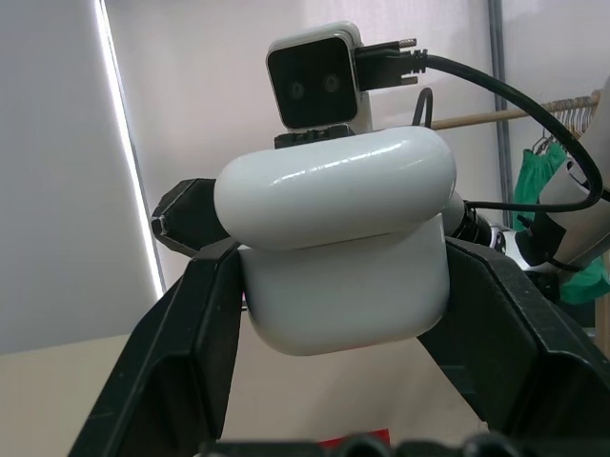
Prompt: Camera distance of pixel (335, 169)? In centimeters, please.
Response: ~7.6 centimeters

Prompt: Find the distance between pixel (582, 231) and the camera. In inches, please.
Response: ~11.8 inches

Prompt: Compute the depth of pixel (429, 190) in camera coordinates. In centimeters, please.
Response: ~7.7 centimeters

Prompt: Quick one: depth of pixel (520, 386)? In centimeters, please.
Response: ~6.3 centimeters

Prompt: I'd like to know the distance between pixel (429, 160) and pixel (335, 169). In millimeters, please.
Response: ~19 millimeters

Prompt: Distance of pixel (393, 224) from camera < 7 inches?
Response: yes

